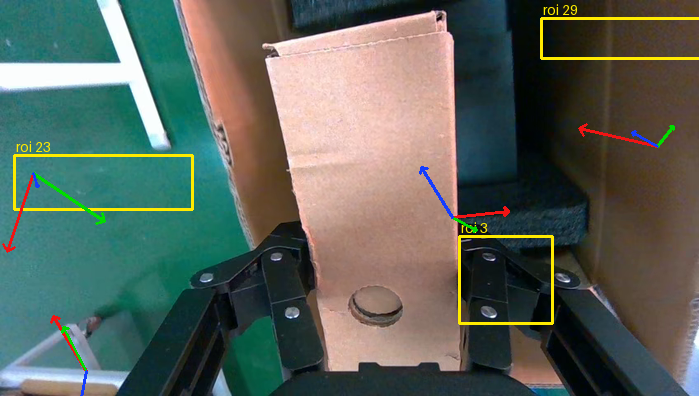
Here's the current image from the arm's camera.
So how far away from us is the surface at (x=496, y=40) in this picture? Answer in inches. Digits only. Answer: 14.8
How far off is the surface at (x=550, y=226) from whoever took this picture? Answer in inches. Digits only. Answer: 14.2
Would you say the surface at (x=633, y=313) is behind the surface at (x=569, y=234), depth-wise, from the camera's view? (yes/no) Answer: no
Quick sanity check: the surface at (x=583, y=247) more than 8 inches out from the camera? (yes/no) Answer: yes
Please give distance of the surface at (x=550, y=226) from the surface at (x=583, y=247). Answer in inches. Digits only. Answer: 2.2
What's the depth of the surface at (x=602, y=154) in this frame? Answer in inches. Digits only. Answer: 12.6
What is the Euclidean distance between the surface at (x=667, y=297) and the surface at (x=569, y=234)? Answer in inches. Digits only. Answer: 4.7
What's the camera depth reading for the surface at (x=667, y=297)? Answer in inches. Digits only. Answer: 9.7
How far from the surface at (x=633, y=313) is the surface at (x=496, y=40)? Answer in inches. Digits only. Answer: 11.2
